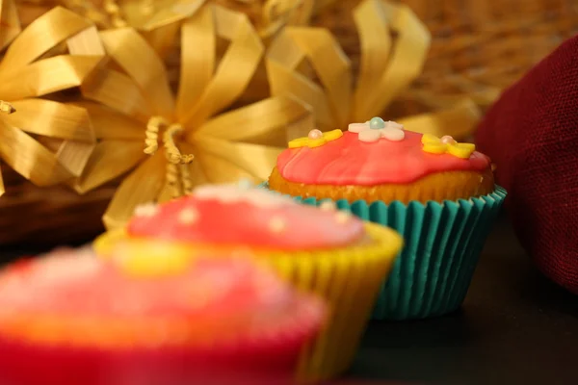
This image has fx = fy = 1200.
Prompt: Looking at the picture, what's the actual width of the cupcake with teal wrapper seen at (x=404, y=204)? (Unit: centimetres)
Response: ~6.1 cm

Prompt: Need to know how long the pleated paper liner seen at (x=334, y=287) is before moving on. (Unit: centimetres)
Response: ~6.6 cm

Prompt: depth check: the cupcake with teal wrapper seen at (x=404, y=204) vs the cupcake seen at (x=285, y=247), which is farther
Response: The cupcake with teal wrapper

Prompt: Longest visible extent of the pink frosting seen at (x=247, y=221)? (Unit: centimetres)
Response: ~5.0 cm

